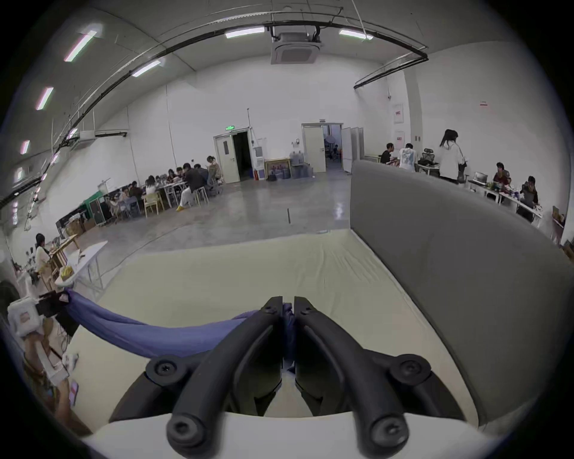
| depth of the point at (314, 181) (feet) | 17.4 |
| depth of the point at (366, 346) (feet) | 1.5 |
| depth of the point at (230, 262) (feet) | 3.3 |
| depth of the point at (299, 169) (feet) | 19.6 |
